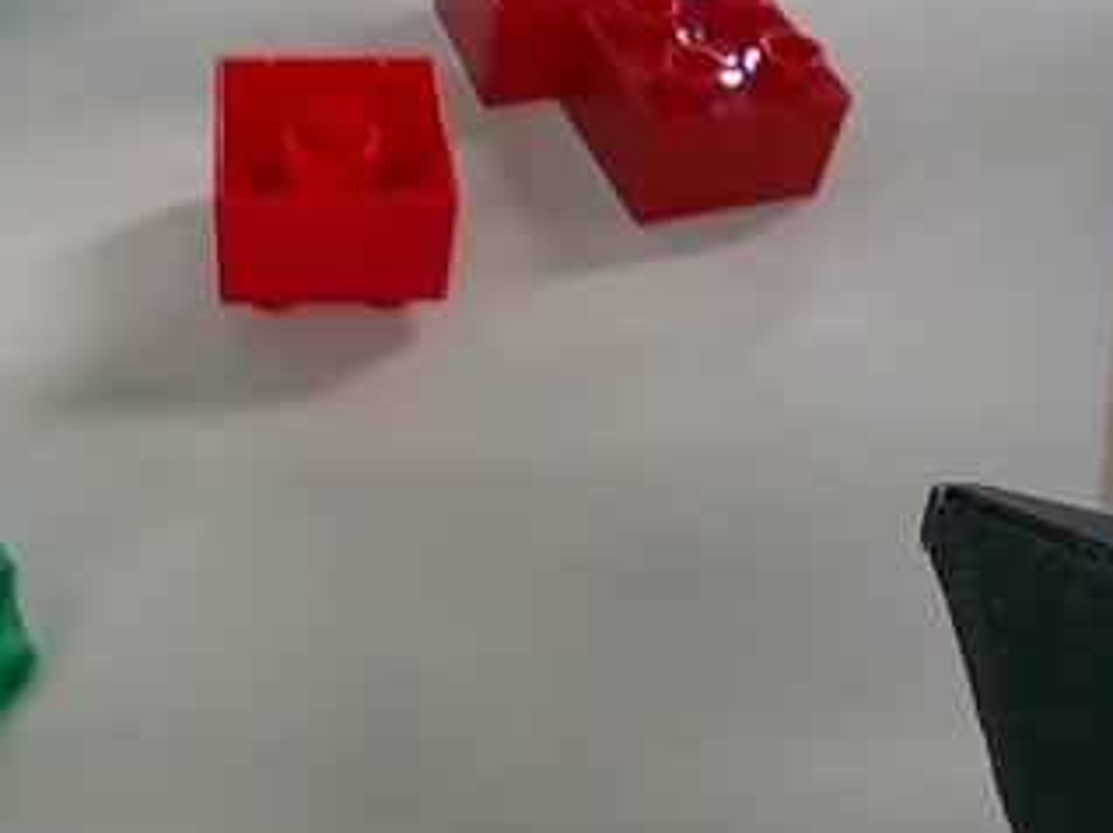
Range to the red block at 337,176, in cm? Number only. 18.6
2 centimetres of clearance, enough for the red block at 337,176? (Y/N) N
